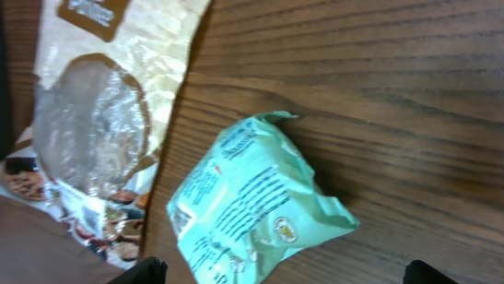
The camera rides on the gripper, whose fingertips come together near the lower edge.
Input: Which way to the teal packet from the tool tip, left or right? Tell me briefly.
Output: Left.
Input: Tell me if the snack bag seen at [113, 49] is further right than the fingers.
Output: No
Input: Suppose you drive the end effector forward by 9 centimetres. Would you still come up short of the snack bag seen at [113, 49]?
Output: Yes
Input: how far is the snack bag seen at [113, 49] off the gripper line vertically in the hand cam
Tell me briefly.
Output: Around 6.0 centimetres up, I think.
